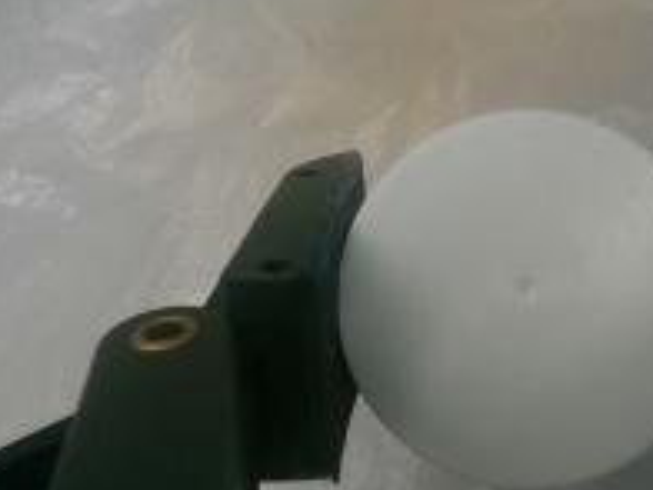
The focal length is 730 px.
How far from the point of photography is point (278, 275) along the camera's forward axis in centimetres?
8.3

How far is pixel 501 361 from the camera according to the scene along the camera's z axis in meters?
0.08

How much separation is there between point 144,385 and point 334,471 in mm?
26

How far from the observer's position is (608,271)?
0.272 feet

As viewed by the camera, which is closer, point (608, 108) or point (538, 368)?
point (538, 368)

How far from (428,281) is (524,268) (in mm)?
12

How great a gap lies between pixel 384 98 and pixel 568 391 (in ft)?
0.36

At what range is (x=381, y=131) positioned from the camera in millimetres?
172

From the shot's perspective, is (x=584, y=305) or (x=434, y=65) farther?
(x=434, y=65)

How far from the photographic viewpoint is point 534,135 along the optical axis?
9.4cm

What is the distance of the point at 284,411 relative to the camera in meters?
0.09

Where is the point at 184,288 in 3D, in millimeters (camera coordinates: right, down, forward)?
(-31, 10, 172)

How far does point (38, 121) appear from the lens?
0.732 feet

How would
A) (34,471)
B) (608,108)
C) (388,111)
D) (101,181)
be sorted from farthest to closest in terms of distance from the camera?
(101,181) → (388,111) → (608,108) → (34,471)

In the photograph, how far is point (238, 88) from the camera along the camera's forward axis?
200 mm

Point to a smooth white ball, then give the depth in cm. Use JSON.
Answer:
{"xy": [531, 298], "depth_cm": 8.4}

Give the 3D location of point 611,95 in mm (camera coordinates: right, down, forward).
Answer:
(62, -33, 151)

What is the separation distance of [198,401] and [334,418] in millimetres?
22
